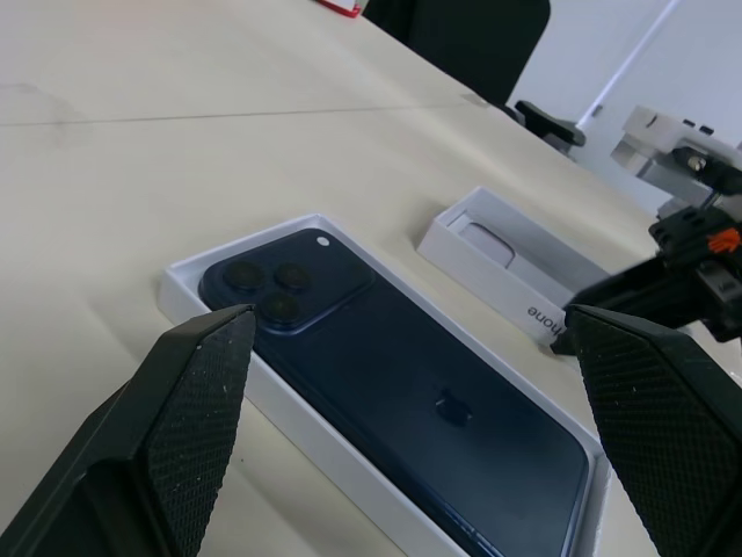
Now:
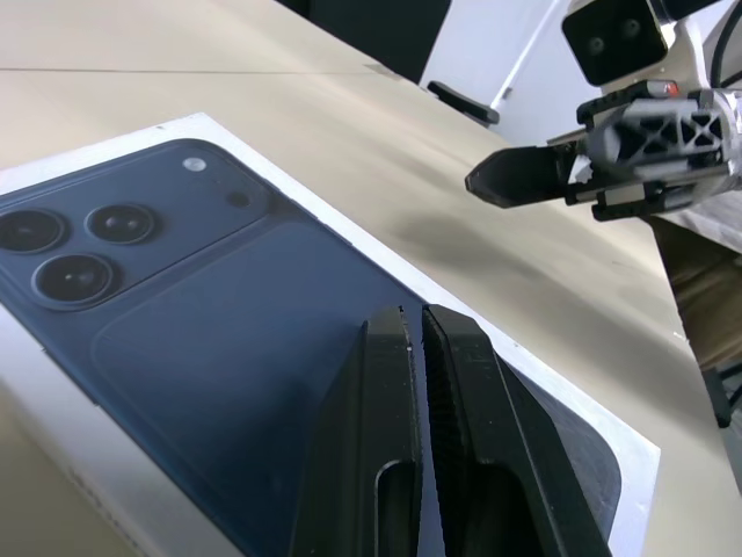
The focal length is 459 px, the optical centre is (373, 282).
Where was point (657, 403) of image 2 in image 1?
hidden
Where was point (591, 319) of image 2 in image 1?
hidden
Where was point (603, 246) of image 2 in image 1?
hidden
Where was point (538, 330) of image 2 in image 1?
hidden
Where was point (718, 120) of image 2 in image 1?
out of view
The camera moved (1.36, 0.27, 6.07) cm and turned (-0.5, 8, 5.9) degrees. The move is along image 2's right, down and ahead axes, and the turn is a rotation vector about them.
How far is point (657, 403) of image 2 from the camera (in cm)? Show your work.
Match in image 1: hidden, so can't triangulate
Depth ≈ 23.4 cm
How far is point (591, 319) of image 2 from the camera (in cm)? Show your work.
Match in image 1: hidden, so can't triangulate
Depth ≈ 27.4 cm
